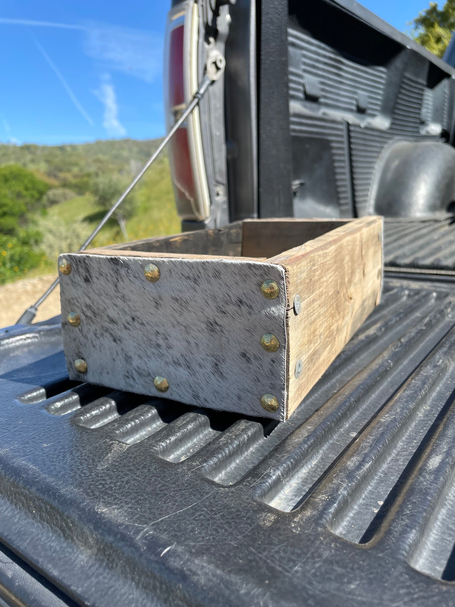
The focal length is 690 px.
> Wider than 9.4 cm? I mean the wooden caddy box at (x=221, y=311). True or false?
true
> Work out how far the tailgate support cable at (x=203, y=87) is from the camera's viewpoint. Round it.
Estimated at 99 cm.
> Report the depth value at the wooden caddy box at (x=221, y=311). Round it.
It's roughly 61 cm from the lens.
